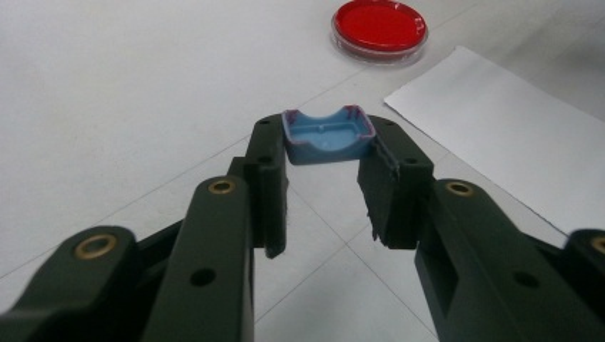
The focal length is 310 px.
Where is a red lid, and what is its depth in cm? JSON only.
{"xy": [381, 24], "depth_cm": 25.7}
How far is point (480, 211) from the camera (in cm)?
6.8
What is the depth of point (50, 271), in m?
0.05
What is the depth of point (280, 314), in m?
0.14
